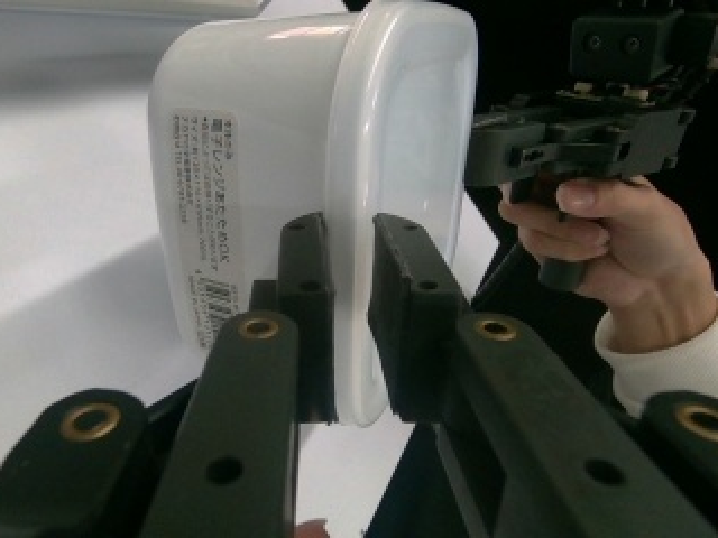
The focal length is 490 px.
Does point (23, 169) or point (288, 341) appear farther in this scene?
point (23, 169)

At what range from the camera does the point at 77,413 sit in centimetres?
5.8

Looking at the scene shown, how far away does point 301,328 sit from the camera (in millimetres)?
85

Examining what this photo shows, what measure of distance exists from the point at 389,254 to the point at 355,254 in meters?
0.026

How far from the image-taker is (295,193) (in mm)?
137

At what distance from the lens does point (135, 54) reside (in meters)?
0.251

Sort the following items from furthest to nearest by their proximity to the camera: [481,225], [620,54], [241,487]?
[481,225], [620,54], [241,487]

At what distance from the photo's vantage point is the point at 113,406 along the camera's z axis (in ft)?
0.196

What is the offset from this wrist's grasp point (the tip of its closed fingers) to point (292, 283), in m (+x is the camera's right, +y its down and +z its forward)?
(-0.007, 0.007, -0.023)

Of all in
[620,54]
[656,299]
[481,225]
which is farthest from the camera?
[481,225]

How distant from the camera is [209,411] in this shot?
0.058 metres

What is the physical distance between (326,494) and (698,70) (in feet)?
0.857

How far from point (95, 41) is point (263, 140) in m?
0.162

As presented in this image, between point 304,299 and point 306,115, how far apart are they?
0.064m

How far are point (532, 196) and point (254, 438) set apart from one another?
0.806 ft

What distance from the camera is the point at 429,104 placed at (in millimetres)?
169

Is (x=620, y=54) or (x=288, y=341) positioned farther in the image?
(x=620, y=54)

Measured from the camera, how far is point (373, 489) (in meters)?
0.254

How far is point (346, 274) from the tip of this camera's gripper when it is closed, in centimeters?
1.6

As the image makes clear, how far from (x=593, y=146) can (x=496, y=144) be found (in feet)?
0.149

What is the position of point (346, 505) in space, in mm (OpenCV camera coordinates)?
(-6, 115, 235)

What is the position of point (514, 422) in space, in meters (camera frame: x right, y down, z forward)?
(0.018, 0.018, 0.058)

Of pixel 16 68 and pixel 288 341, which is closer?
pixel 288 341

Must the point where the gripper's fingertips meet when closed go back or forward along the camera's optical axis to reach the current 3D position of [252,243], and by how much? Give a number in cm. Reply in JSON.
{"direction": "forward", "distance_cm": 4.5}

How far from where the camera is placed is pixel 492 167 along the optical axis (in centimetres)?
20.0

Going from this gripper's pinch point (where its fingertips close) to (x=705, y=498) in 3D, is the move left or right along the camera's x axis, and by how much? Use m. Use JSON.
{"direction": "right", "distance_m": 0.041}

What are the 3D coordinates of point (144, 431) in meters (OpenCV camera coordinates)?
(-0.026, 0.020, 0.058)
